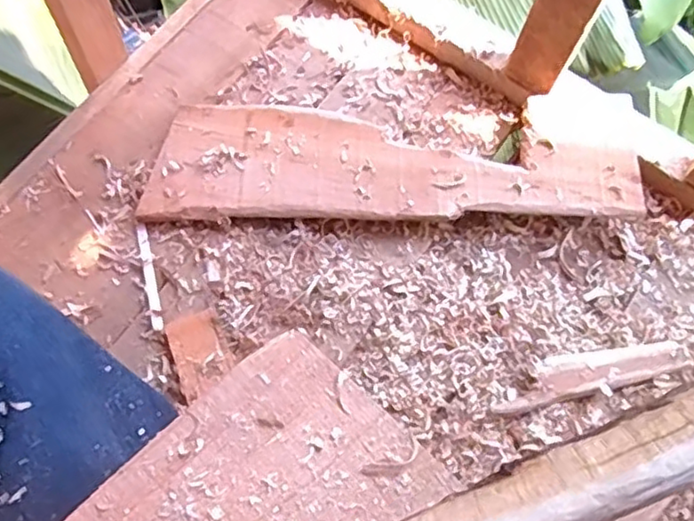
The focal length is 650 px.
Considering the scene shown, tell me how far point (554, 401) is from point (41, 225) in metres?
0.497

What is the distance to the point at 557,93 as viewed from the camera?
2.093 feet

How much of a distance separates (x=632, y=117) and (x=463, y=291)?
237 millimetres

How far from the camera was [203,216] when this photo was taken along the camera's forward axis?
0.612 meters

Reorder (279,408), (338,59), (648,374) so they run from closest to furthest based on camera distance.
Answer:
(279,408) < (648,374) < (338,59)

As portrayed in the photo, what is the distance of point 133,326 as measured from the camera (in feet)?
1.912

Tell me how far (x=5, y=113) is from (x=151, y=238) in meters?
0.579

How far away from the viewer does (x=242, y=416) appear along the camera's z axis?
0.380 metres

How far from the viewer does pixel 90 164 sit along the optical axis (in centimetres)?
64.4

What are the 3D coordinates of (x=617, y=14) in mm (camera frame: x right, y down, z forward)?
(525, -477, 1256)

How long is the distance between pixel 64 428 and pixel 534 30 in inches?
19.65

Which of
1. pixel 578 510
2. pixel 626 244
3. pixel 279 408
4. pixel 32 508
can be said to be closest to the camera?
pixel 578 510

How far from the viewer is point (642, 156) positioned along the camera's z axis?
0.622 m

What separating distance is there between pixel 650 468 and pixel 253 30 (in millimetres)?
647

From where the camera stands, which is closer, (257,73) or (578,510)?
(578,510)

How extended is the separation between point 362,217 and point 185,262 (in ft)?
0.563

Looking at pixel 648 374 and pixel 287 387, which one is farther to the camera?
pixel 648 374

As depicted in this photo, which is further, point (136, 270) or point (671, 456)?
point (136, 270)

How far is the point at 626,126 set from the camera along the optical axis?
62.2 cm

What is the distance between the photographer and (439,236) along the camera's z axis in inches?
24.59

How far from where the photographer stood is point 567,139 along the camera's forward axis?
61.9cm

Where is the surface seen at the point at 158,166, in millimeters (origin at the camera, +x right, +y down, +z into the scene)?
(-181, -90, 625)

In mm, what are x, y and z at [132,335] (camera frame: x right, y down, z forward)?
(-191, 67, 581)
